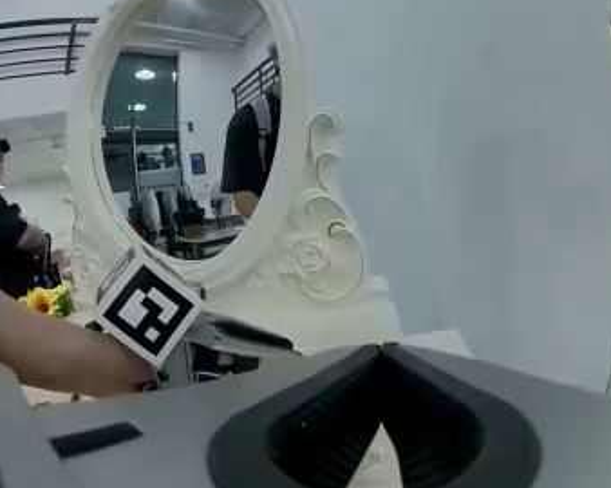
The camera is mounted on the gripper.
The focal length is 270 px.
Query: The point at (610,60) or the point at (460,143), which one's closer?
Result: The point at (610,60)
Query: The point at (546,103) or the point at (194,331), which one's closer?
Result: The point at (194,331)
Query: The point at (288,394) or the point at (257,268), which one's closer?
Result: The point at (288,394)
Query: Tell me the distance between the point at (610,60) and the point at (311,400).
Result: 60.7 centimetres
